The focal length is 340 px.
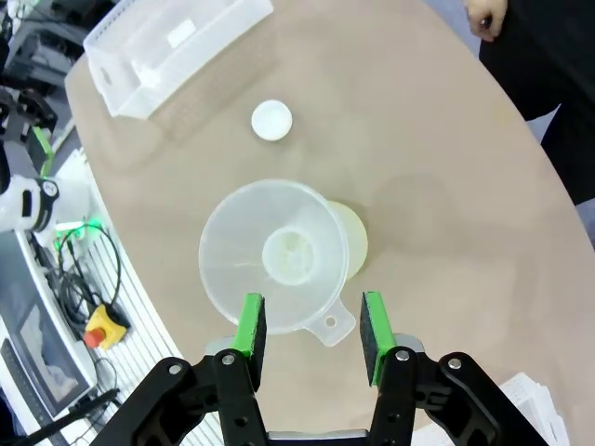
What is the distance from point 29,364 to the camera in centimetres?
73.1

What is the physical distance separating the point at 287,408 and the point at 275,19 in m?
0.568

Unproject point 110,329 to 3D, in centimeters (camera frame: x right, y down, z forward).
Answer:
(-40.5, 21.7, 62.2)

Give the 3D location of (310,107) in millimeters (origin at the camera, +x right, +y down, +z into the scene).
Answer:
(14, -158, 422)

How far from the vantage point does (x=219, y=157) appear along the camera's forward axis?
1.495 ft

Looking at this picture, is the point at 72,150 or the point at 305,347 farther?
the point at 72,150

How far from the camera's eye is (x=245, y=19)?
1.353 feet

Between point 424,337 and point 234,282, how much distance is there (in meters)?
0.278

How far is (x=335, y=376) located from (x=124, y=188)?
43.6 cm

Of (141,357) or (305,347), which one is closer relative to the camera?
(305,347)

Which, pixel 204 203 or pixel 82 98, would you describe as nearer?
pixel 204 203

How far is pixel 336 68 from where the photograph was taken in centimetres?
41.1

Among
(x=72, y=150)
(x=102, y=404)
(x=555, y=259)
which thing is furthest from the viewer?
(x=72, y=150)

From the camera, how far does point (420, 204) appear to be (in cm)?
39.2

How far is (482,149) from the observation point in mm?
370

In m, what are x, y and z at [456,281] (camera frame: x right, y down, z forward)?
(0.195, 0.065, 0.382)

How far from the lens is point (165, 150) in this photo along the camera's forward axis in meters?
0.479

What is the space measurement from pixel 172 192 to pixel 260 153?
0.491 ft

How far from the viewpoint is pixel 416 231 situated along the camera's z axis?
39.4cm

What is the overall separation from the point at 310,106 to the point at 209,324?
0.336 m

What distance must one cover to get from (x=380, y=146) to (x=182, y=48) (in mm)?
293

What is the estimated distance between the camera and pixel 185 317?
0.476 meters

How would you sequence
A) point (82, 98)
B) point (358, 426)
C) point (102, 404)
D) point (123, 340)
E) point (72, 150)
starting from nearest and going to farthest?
1. point (358, 426)
2. point (82, 98)
3. point (102, 404)
4. point (123, 340)
5. point (72, 150)
